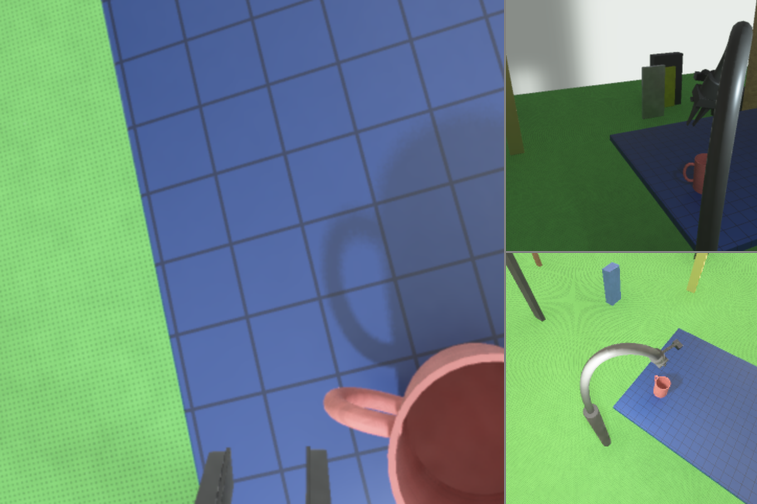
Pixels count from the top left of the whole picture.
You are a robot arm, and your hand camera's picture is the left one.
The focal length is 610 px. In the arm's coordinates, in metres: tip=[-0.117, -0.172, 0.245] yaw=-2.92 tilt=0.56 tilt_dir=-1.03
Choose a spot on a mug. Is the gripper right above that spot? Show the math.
Mug: pixel (490, 454)
Going straight down, the gripper lands at: (371, 373)
Error right in the image ≈ 0.067 m
Error up in the image ≈ -0.044 m
Image right, in the arm's axes = (cos(yaw), sin(yaw)) = (cos(-2.92), sin(-2.92)) = (-0.976, -0.220)
Image up, in the arm's axes = (-sin(yaw), cos(yaw)) = (0.220, -0.976)
Move = error right × image right + error up × image up = 0.067 × (-0.976, -0.220) + (-0.044) × (0.220, -0.976) = (-0.075, 0.028) m
New position = tip + move = (-0.117, -0.172) + (-0.075, 0.028) = (-0.192, -0.144) m
Length of the move = √((-0.075)² + 0.028²) = 0.080 m
Lined up (within 0.02 m)? 0.080 ≥ 0.02, so no
